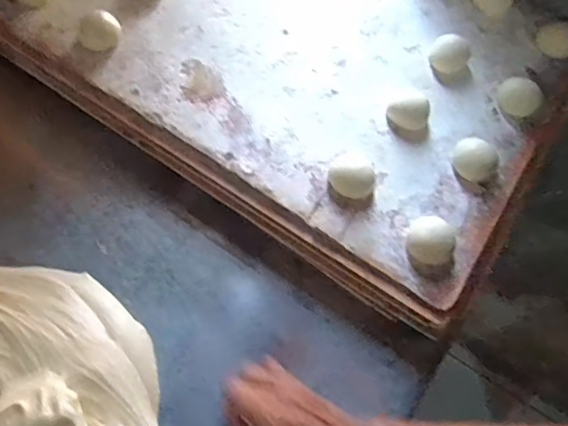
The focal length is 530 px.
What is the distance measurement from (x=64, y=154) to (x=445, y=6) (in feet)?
1.574

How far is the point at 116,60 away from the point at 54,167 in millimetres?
132

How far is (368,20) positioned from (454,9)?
110mm

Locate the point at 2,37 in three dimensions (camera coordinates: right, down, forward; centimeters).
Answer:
(-30.8, -19.2, 55.3)

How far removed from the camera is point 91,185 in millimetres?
545

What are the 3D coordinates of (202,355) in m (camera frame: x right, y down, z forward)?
(-0.079, 0.135, 0.493)

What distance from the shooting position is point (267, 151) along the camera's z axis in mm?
541

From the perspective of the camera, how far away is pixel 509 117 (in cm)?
60.5

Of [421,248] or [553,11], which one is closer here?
[421,248]

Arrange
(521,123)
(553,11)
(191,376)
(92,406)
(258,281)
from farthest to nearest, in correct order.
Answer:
(553,11), (521,123), (258,281), (191,376), (92,406)

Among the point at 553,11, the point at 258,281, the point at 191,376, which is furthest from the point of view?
the point at 553,11

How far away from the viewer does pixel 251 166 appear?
1.743ft

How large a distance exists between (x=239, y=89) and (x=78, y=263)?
24.7 cm

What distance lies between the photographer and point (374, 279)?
514 mm

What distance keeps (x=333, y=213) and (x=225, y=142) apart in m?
0.131

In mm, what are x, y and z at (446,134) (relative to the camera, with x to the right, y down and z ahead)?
(170, -84, 583)

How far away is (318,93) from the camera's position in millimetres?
582

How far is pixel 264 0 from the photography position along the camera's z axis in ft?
2.039

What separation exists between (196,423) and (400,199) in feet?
0.956

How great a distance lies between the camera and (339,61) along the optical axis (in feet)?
1.976

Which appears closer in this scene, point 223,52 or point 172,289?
point 172,289

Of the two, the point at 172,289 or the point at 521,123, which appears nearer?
the point at 172,289

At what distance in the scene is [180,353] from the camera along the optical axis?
48.8 cm
